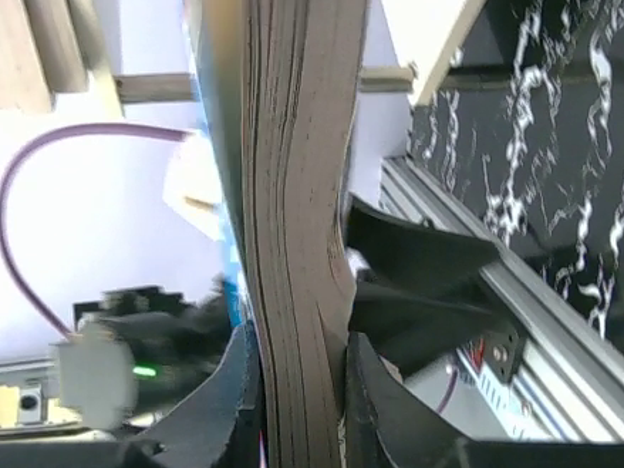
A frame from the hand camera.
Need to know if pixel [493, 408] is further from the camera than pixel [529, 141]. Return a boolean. True
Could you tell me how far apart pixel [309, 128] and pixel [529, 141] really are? Around 410 mm.
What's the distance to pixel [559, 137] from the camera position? Around 432 mm.
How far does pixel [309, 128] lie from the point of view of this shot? Around 109 mm.
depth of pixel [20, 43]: Around 369 mm.
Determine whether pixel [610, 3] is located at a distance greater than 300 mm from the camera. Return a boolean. True
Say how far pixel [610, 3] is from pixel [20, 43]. Around 388 mm.
